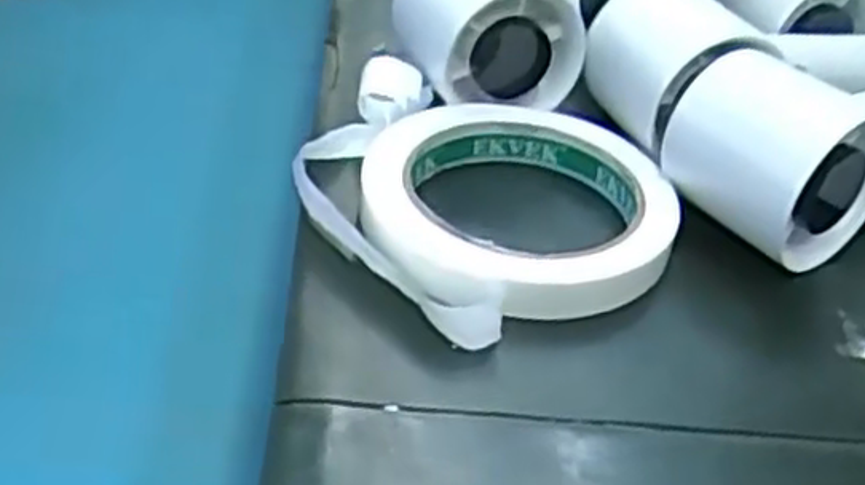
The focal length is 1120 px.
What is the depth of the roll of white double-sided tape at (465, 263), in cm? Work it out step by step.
Edges: (364, 67), (652, 288)
True span ≈ 12.5 cm
Span in the image = √((652 - 364)² + (288 - 67)²) = 363 px
Depth = focal length × true span / span in the image = 1120 × 12.5 / 363 = 38.6 cm
